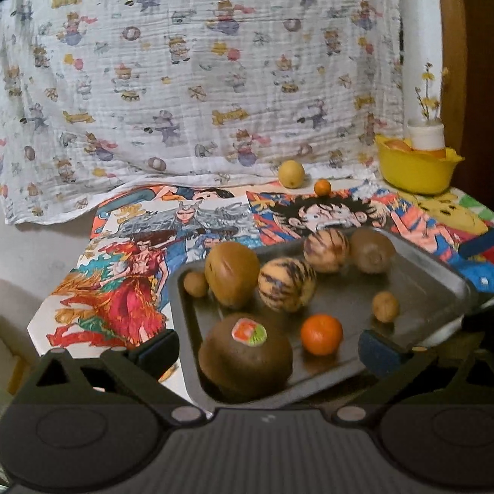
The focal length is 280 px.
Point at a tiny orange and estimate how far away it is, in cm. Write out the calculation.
Position in the image: (322, 330)
Endpoints: (300, 334), (342, 334)
Apparent size = 342 - 300 = 42 px
True size ≈ 3.3 cm
Depth = focal length * true size / apparent size = 280 * 3.3 / 42 = 22.0 cm
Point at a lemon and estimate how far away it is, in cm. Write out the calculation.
Position in the image: (290, 174)
Endpoints: (277, 174), (304, 174)
Apparent size = 304 - 277 = 27 px
True size ≈ 5.5 cm
Depth = focal length * true size / apparent size = 280 * 5.5 / 27 = 57.0 cm
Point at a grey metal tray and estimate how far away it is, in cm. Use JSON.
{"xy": [434, 295], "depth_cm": 27.1}
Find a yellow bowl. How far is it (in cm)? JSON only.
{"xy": [415, 172], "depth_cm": 49.8}
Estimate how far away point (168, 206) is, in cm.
47.2
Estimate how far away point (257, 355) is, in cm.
16.8
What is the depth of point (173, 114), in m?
0.462
